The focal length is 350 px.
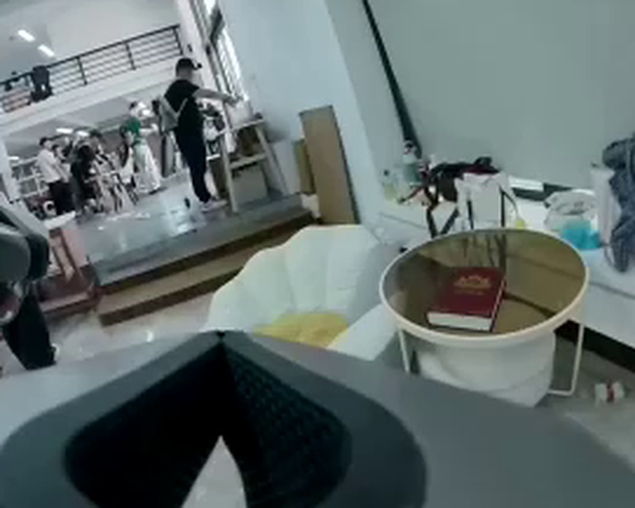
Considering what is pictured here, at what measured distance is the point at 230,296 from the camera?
5.396 feet

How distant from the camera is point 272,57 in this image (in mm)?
2688

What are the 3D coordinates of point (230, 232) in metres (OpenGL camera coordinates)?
(-0.725, 0.165, -2.947)

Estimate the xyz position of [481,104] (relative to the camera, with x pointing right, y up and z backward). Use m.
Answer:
(0.753, 0.621, -1.465)

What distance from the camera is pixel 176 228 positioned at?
128.95 inches

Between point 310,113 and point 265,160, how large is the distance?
0.85m

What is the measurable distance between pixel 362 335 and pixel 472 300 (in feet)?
1.41

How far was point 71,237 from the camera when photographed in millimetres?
2367

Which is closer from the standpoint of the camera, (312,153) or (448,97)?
(448,97)

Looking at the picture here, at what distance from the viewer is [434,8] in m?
1.39

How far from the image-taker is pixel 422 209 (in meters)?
1.89

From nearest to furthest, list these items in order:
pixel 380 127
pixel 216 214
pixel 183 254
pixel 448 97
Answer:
pixel 448 97
pixel 380 127
pixel 183 254
pixel 216 214

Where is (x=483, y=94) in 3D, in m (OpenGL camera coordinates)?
(0.753, 0.648, -1.426)

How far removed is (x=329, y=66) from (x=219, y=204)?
2089 mm

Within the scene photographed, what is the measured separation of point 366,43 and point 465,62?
70.3 centimetres

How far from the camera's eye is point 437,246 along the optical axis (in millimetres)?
1384

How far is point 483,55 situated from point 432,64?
0.34m

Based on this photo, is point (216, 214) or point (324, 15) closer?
point (324, 15)

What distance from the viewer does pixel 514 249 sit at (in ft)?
4.46

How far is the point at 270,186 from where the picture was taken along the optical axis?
362.5 cm

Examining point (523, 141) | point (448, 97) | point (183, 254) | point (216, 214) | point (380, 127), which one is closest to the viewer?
point (523, 141)

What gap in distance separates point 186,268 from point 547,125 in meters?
2.47
